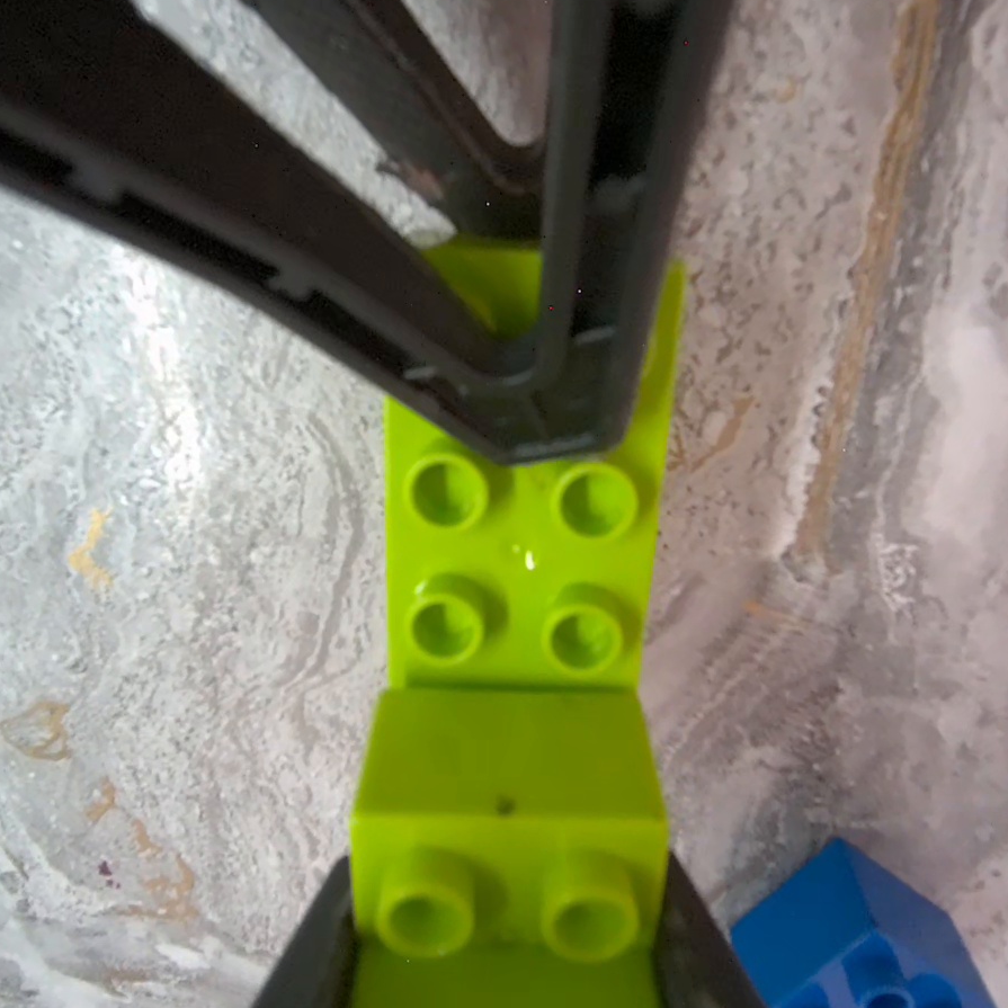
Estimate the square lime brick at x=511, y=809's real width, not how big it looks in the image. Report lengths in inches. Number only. 1.3
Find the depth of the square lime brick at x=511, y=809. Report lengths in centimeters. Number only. 7.8
